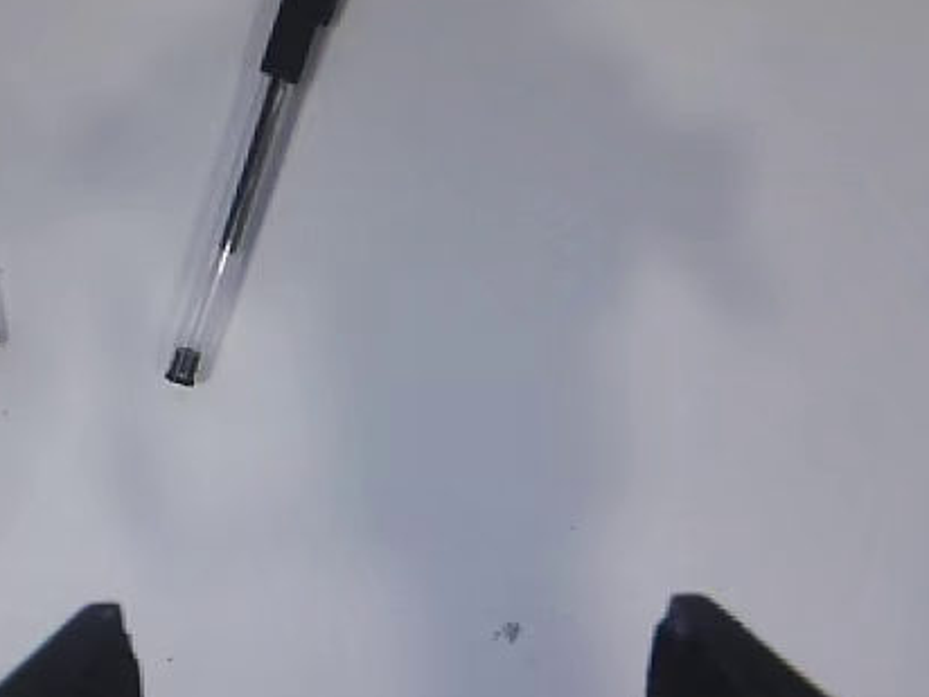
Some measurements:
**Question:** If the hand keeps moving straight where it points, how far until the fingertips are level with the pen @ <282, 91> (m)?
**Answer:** ~0.191 m

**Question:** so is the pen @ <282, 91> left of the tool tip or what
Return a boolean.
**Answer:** True

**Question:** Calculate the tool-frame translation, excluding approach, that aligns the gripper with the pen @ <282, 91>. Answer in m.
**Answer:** Left: 0.022 m; up: 0.028 m

